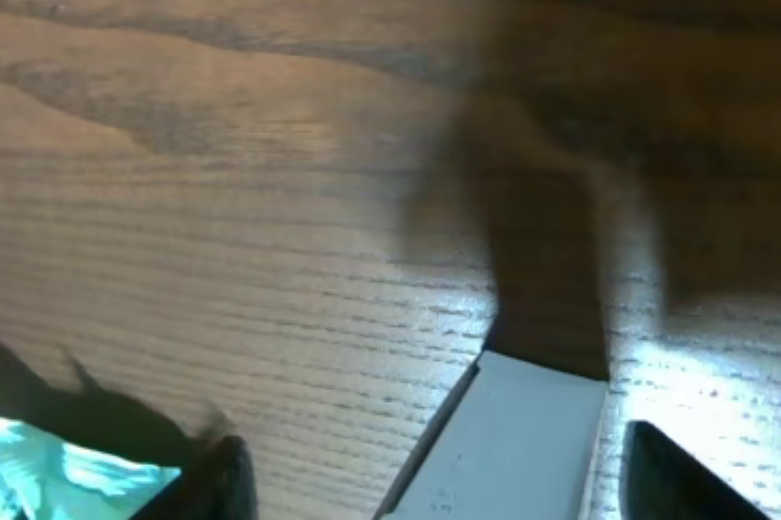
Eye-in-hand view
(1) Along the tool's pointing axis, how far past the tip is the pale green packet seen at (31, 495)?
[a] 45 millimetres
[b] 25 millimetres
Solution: a
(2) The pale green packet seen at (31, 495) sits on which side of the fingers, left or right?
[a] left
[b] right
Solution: a
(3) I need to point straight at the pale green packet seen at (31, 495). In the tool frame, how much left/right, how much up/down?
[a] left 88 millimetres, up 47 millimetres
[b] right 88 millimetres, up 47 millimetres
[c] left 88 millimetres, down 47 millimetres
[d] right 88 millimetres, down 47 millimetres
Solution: c
